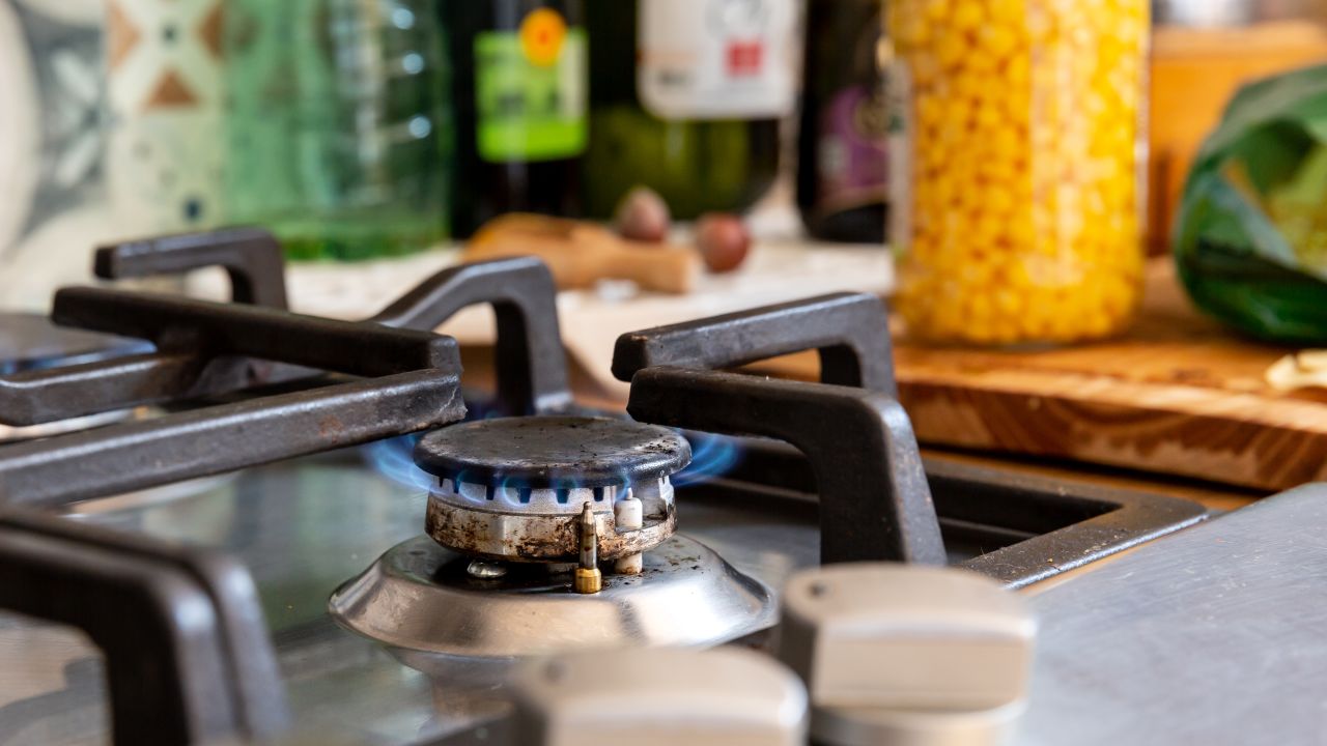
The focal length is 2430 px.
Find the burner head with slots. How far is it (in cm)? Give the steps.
Location: (551, 486)
Edge pixels: (429, 496), (671, 486)
Size in the image = sqrt((671 - 429)**2 + (496 - 486)**2) = 242 px
Actual size ~ 5.0 cm
Distance from the camera = focal length * actual size / size in the image = 2430 * 5.0 / 242 = 50.2 cm
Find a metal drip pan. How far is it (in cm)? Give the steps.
Location: (548, 607)
Edge pixels: (330, 607), (771, 603)
Size in the image = sqrt((771 - 330)**2 + (607 - 603)**2) = 441 px
Actual size ~ 9.2 cm
Distance from the camera = focal length * actual size / size in the image = 2430 * 9.2 / 441 = 50.7 cm
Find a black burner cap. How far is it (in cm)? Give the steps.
Location: (553, 452)
Edge pixels: (415, 452), (690, 452)
Size in the image = 690 - 415 = 275 px
Actual size ~ 5.8 cm
Distance from the camera = focal length * actual size / size in the image = 2430 * 5.8 / 275 = 51.3 cm
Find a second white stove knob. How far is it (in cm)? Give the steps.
Location: (659, 698)
Edge pixels: (514, 695), (806, 698)
Size in the image = sqrt((806 - 514)**2 + (698 - 695)**2) = 292 px
Actual size ~ 4.4 cm
Distance from the camera = focal length * actual size / size in the image = 2430 * 4.4 / 292 = 36.6 cm
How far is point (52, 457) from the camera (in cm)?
44.1
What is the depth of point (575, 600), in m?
0.493
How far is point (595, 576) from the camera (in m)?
0.497
